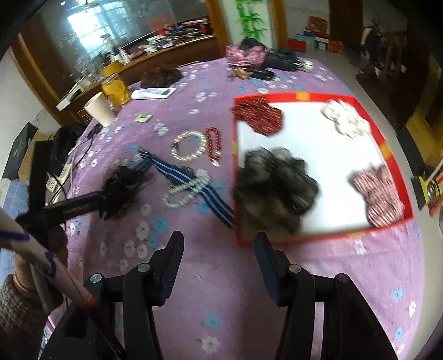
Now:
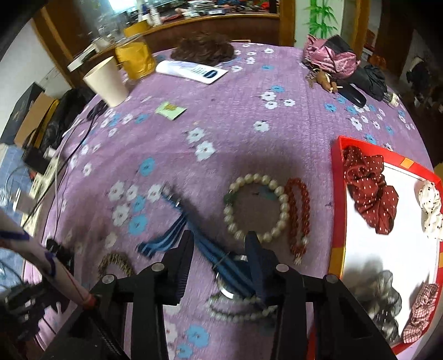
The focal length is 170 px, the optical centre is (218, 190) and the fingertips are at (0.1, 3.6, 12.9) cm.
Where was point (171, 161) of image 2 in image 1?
[145, 141]
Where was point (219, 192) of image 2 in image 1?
[170, 145]
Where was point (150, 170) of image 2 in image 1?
[134, 149]
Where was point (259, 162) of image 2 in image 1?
[191, 127]
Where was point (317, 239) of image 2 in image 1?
[227, 151]
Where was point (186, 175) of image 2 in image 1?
[153, 144]
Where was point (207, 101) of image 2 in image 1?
[164, 108]
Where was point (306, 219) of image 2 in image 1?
[219, 144]
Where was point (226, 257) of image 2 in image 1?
[172, 168]
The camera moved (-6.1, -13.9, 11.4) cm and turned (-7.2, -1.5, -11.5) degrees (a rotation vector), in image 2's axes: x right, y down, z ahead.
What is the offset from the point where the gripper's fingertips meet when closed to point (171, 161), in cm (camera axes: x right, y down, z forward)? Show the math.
In image 1: (145, 141)
Lens distortion: too large to triangulate
Depth by eye ≈ 20.1 cm
Right of the camera ≈ -5.8 cm
Down from the camera ≈ -3.6 cm
From the fingertips = (right, down, depth) - fingertips = (-5.8, -3.6, 20.1) - (0.1, 3.6, 12.9) = (-5.9, -7.2, 7.2) cm
Is that point where the fingertips would close? no
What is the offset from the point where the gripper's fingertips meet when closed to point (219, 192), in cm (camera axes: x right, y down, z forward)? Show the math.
In image 1: (170, 145)
Lens distortion: small
With the camera's turn undone = (170, 145) rotated by (7.2, 1.5, 11.5) degrees = (185, 113)
Disparity in y = 113 - 192 = -79 px
Pixels from centre = 113 - 190 = -77 px
Depth = (focal length × move down - pixels from centre × move ahead) / disparity = (170 × (-13.9) - (-77) × 11.4) / (-79) = (-2363 - (-877.8)) / (-79) = -1485.2 / (-79) = 18.8 cm
Right of the camera = (x - centre x) × depth / focal length = (219 - 218) × 18.8 / 170 = 0.1 cm
Down from the camera = (y - centre y) × depth / focal length = (192 - 190) × 18.8 / 170 = 0.2 cm
From the fingertips = (right, down, depth) - fingertips = (0.1, 0.2, 18.8) - (0.1, 3.6, 12.9) = (0.0, -3.4, 5.9) cm
Is that point where the fingertips would close? no
